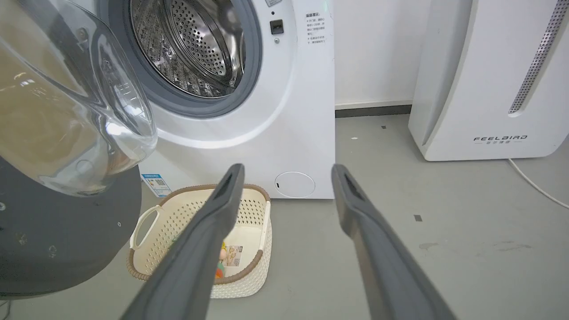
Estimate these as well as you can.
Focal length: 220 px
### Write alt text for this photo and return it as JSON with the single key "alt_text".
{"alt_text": "Two gripper fingers in front of an open white front-loading washing machine, with a cream basket on the grey floor and a white appliance to the right."}

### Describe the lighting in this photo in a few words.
Bright, even indoor light

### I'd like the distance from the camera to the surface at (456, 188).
About 62.7 cm from the camera.

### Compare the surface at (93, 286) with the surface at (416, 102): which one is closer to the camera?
The surface at (93, 286).

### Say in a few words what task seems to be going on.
Probably loading or unloading laundry

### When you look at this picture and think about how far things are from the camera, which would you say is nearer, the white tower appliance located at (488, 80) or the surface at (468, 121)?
The white tower appliance located at (488, 80), I think.

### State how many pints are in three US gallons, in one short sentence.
Three US gallons equal 24 US pints.

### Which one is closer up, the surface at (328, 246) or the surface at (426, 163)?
That would be the surface at (328, 246).

